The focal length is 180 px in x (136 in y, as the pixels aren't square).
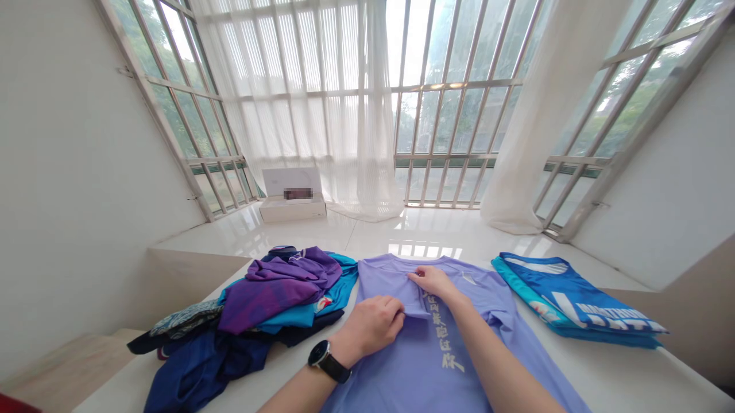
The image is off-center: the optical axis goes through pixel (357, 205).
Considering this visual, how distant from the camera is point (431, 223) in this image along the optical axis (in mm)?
1257

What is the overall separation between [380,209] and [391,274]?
0.632 metres

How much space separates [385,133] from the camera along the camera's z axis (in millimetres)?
940

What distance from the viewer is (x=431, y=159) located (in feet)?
3.369

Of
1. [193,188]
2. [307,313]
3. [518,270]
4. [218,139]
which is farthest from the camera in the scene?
[218,139]

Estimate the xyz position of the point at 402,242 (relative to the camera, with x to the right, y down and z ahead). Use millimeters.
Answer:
(349, 378, 1380)

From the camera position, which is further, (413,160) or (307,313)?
(413,160)

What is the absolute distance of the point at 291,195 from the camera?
1.149 metres

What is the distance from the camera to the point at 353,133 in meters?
0.947

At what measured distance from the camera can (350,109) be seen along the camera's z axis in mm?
910

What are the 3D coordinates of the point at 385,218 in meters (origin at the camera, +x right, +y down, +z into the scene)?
(0.162, 0.101, 1.035)

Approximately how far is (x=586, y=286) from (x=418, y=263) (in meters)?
0.351

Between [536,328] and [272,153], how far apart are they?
1.415 metres

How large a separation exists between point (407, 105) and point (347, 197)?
71.9 centimetres

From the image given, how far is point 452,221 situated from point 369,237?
0.599 meters

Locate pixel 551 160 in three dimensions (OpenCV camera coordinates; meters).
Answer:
(0.850, -0.261, 0.778)

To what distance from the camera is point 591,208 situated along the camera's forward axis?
0.669m

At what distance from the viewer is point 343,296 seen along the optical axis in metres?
0.410

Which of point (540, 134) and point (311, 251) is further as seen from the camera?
point (540, 134)

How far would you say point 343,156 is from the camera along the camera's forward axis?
1034 millimetres

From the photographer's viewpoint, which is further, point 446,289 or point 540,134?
point 540,134

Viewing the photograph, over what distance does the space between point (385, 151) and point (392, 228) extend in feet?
2.283

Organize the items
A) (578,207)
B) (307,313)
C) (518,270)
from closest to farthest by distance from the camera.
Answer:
(307,313) → (518,270) → (578,207)
